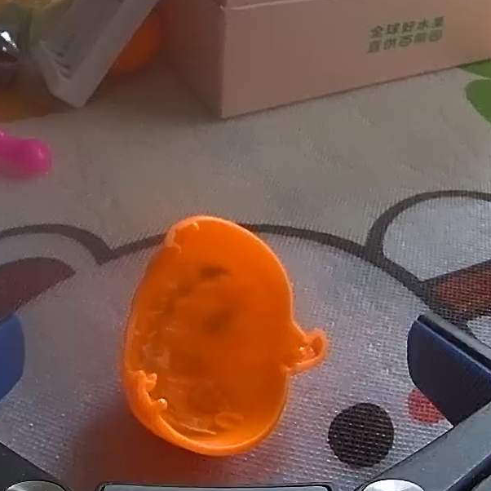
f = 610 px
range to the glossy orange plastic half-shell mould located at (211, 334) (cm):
15.2
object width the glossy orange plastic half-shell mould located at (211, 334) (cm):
4.6
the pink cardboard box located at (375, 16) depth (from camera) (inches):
10.4
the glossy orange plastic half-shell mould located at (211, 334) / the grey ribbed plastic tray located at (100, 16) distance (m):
0.160
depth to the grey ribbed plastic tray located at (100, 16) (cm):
25.9
